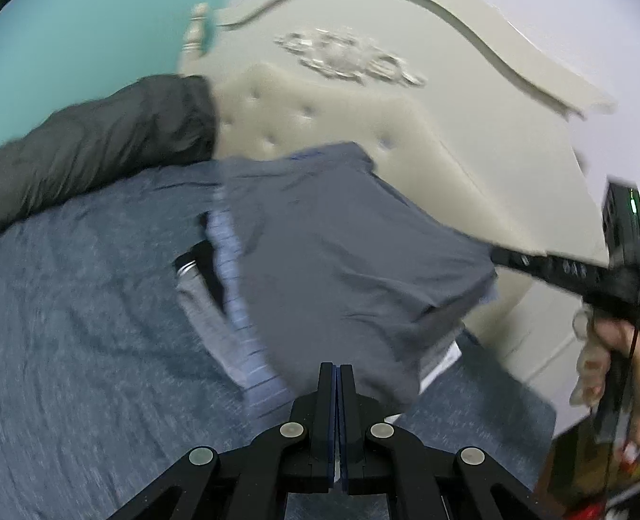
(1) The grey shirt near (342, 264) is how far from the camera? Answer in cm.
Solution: 18.9 centimetres.
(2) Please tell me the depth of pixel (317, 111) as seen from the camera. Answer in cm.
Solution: 53.7 centimetres.
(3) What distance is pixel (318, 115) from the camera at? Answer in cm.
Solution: 53.7 centimetres.
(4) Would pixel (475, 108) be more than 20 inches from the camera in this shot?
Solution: No.
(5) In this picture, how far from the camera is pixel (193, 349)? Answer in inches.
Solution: 14.7 inches.
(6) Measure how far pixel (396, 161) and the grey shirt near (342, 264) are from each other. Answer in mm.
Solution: 350 millimetres.
